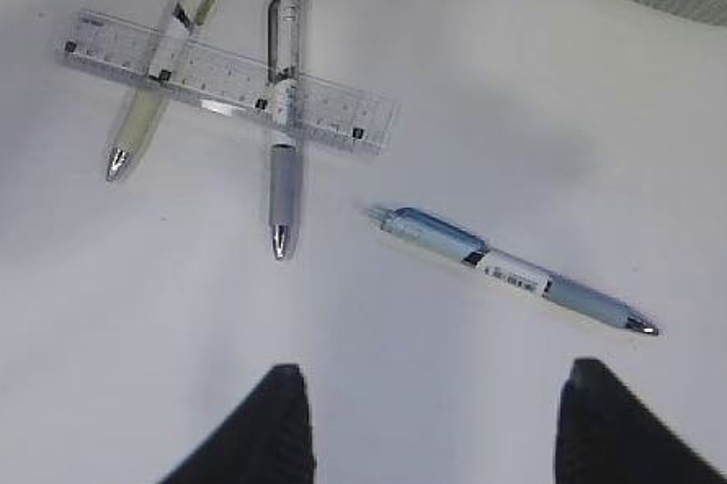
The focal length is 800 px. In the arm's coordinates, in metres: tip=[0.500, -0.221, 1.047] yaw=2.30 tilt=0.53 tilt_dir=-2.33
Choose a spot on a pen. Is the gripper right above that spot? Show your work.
Pen: pixel (409, 223)
Going straight down, the gripper lands at: (445, 325)
Offset right in the image ≈ -0.017 m
Offset up in the image ≈ 0.049 m
Image right, in the arm's axes = (cos(yaw), sin(yaw)) = (cos(2.30), sin(2.30)) = (-0.666, 0.746)
Image up, in the arm's axes = (-sin(yaw), cos(yaw)) = (-0.746, -0.666)
Move = offset right × image right + offset up × image up = -0.017 × (-0.666, 0.746) + 0.049 × (-0.746, -0.666) = (-0.025, -0.045) m
Target = tip + move = (0.500, -0.221) + (-0.025, -0.045) = (0.475, -0.266) m
Distance to move = √((-0.025)² + (-0.045)²) = 0.051 m
Lined up (within 0.02 m)? 0.051 ≥ 0.02, so no
